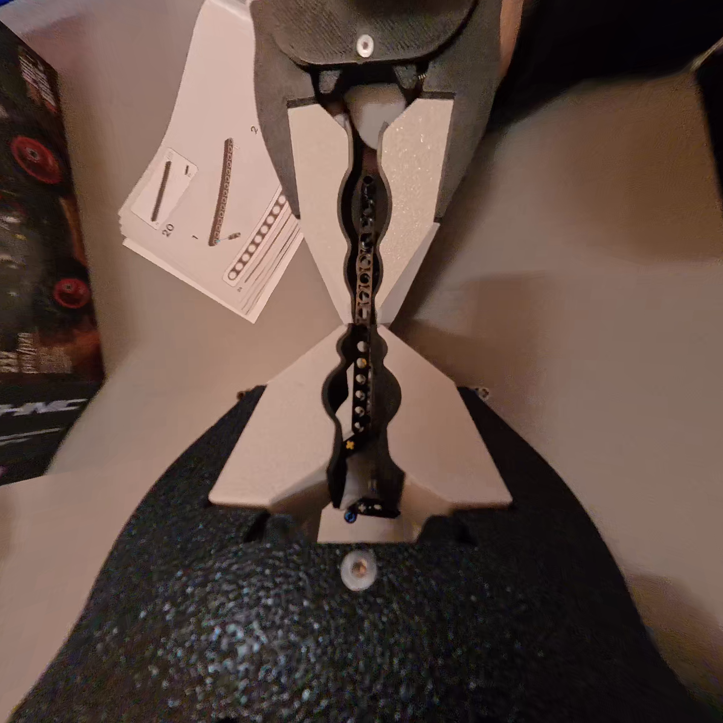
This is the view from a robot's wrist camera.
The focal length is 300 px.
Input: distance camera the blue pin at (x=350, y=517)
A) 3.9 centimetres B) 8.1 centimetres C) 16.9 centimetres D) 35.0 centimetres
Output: C)
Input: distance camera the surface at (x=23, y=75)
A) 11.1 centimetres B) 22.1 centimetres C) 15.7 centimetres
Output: B)
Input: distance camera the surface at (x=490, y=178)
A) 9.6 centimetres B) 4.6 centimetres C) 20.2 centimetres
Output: C)
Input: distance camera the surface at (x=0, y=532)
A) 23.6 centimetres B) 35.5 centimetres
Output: A)
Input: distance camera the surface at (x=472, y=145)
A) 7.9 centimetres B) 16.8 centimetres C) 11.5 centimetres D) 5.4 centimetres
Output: C)
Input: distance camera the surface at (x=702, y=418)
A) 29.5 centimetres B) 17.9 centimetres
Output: B)
